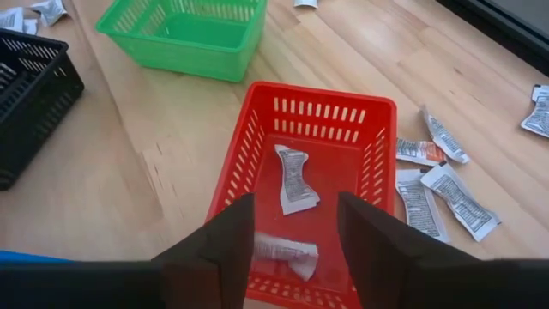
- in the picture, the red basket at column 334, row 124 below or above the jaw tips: above
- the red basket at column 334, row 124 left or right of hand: right
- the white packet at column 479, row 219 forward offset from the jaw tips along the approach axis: 4 inches
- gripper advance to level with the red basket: 5 inches
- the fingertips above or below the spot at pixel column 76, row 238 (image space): above
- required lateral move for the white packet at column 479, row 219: right
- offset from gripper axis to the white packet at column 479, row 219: 6 inches to the right, then 3 inches down
